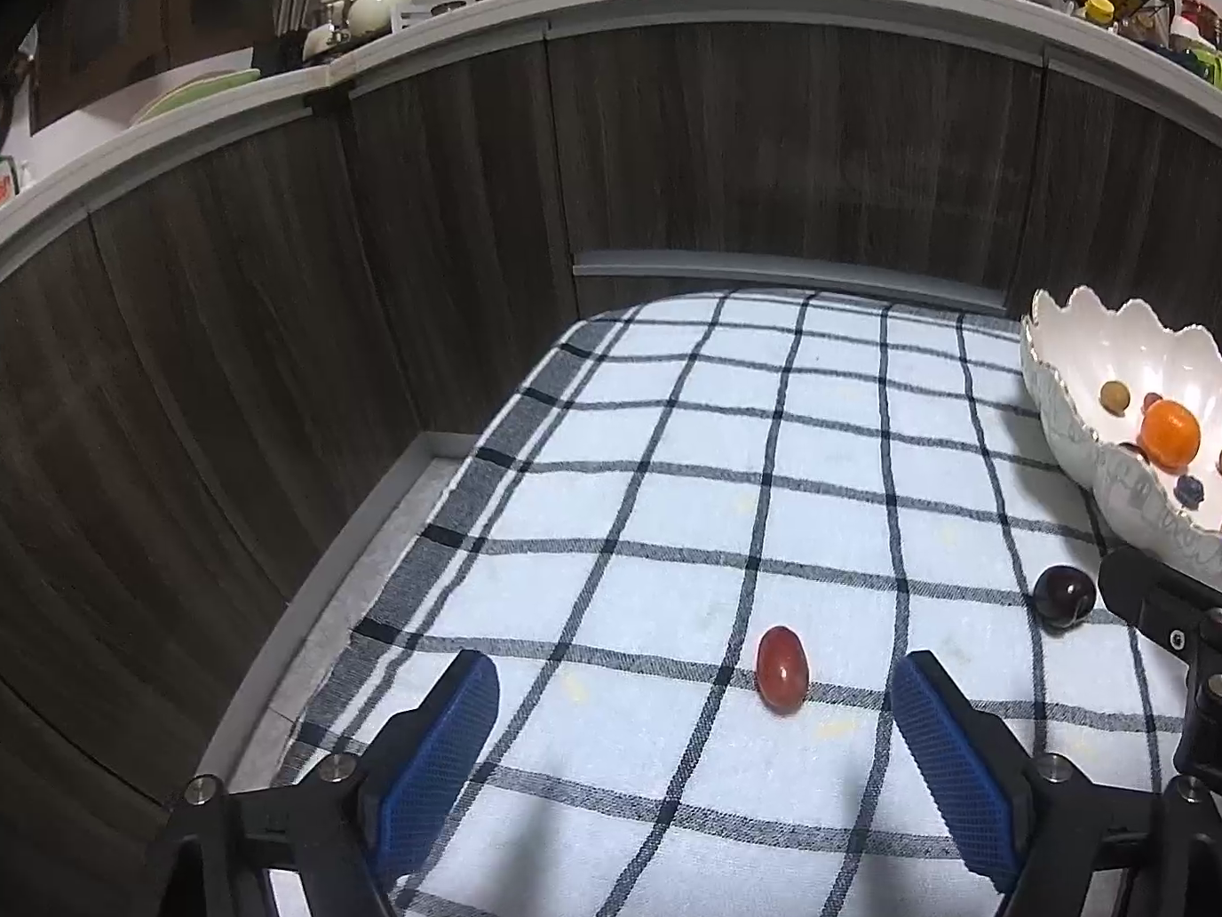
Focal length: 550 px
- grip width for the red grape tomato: 18 mm
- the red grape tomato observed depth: 176 mm
